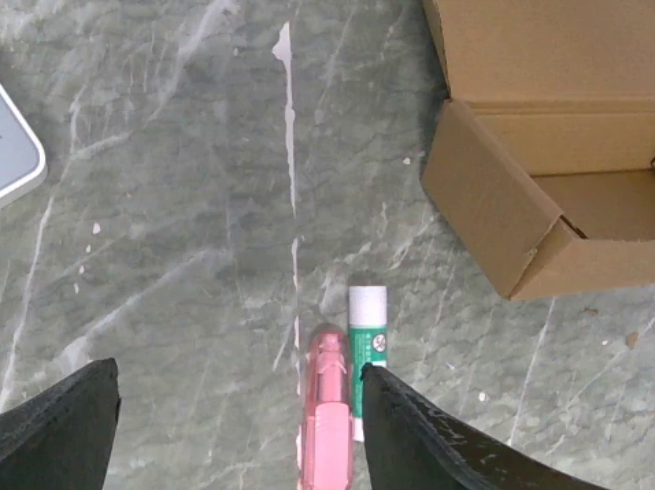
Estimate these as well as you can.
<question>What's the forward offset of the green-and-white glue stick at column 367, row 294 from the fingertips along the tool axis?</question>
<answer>11.8 centimeters.</answer>
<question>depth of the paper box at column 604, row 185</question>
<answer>36.2 centimeters.</answer>
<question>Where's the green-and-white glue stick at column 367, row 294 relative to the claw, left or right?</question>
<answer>Right.</answer>
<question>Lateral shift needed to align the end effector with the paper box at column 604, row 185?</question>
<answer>21.5 centimeters right.</answer>
